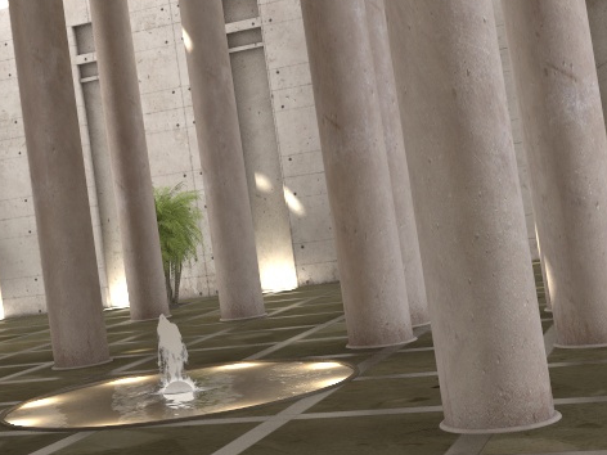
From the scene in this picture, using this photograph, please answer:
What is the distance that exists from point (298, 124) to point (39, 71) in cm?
1190

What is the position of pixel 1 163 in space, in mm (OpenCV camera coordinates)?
(-8050, -1687, 29825)

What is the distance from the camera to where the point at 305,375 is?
41.0 feet

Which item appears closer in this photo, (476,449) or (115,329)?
(476,449)

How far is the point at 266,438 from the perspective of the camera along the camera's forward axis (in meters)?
9.21

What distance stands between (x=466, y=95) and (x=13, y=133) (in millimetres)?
23063

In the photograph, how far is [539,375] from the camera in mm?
8598

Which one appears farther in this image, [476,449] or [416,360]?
[416,360]

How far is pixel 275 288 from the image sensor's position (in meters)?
27.9

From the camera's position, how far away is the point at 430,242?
864cm

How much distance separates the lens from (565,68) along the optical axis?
1201cm

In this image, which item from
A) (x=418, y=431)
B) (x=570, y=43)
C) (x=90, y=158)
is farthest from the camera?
(x=90, y=158)

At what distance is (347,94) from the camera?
558 inches

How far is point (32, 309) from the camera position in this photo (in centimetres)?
2976

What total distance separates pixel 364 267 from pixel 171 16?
51.1 ft

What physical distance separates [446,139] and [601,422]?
7.43 feet

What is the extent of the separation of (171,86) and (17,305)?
287 inches

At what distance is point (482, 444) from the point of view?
8.14 m

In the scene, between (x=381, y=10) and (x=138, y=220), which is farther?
(x=138, y=220)

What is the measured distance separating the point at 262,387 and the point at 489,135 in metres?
4.59

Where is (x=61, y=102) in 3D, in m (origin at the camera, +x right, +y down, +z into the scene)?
(-3.46, -1.79, 16.00)

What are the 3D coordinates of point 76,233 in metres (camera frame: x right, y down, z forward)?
(-3.22, 0.09, 16.02)

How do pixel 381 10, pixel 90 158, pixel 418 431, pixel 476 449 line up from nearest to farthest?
pixel 476 449 < pixel 418 431 < pixel 381 10 < pixel 90 158
